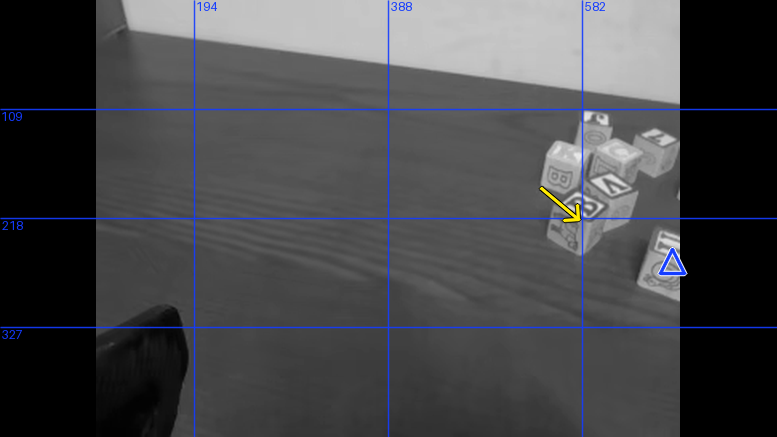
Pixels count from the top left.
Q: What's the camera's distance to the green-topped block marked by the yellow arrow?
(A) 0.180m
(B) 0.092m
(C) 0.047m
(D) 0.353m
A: (D) 0.353m
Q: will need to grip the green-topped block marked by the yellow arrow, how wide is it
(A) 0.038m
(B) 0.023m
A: (A) 0.038m
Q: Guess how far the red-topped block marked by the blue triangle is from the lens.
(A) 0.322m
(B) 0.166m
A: (A) 0.322m
